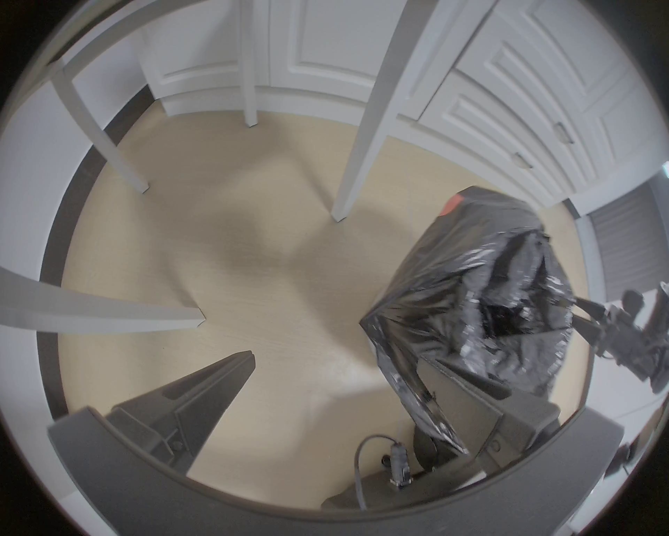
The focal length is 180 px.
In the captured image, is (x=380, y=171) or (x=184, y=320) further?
(x=380, y=171)

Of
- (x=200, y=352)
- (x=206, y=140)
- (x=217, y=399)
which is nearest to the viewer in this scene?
(x=217, y=399)

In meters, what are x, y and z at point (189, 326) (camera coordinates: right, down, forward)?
(-0.235, 0.094, 0.237)

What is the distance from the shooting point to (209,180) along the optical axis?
1.083 ft

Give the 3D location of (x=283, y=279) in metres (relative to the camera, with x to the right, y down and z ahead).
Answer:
(-0.090, 0.019, 0.316)

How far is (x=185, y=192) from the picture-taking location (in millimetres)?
314

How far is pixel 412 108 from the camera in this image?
349mm

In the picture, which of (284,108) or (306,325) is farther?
(284,108)

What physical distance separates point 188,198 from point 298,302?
1.085 feet

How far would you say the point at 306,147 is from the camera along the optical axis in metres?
0.394

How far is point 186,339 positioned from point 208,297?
0.091 meters

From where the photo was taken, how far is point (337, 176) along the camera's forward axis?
38.8cm

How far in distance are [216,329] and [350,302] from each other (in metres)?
0.246

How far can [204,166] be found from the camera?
0.335m

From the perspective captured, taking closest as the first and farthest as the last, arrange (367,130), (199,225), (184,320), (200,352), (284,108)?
(367,130)
(184,320)
(200,352)
(199,225)
(284,108)

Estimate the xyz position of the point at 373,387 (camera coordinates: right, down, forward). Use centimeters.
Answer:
(7.4, 22.6, 30.1)

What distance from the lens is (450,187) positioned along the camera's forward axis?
46.0 cm

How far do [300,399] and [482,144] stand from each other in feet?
2.635

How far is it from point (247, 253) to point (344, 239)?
0.189 m

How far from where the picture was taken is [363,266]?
13.80 inches

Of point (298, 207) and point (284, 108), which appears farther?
point (284, 108)

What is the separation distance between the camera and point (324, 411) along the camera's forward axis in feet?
0.907

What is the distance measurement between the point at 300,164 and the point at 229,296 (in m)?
0.322
